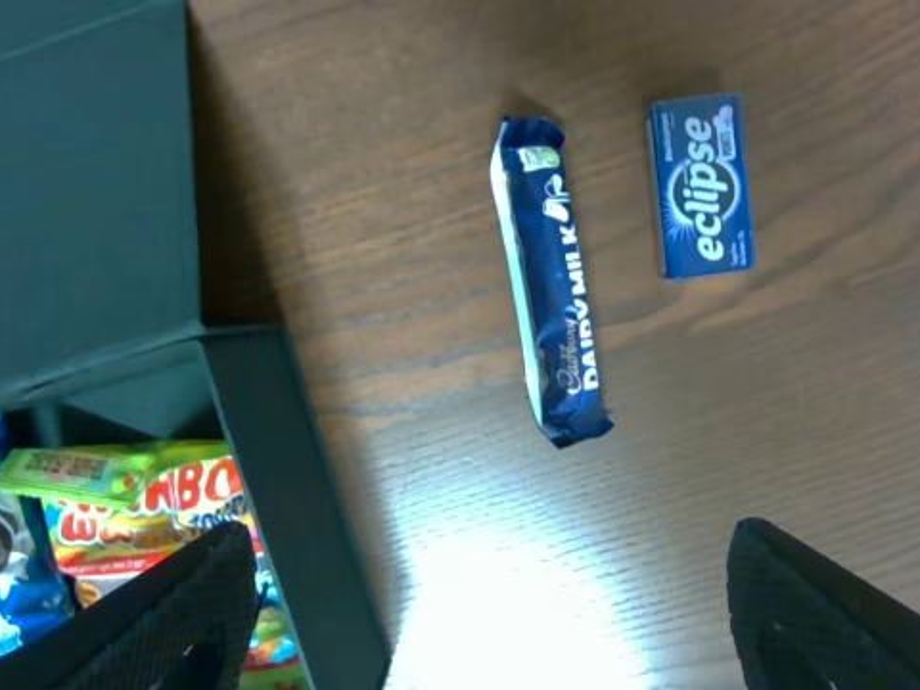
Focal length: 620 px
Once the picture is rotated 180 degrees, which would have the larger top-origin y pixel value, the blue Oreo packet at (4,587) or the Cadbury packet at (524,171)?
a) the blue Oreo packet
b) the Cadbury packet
b
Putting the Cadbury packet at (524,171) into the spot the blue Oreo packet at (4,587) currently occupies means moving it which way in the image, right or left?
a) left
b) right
a
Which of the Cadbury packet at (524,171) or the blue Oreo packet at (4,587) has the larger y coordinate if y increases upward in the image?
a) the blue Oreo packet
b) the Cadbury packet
b
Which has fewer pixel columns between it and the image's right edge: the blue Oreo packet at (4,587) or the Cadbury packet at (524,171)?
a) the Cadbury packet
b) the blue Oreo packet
a
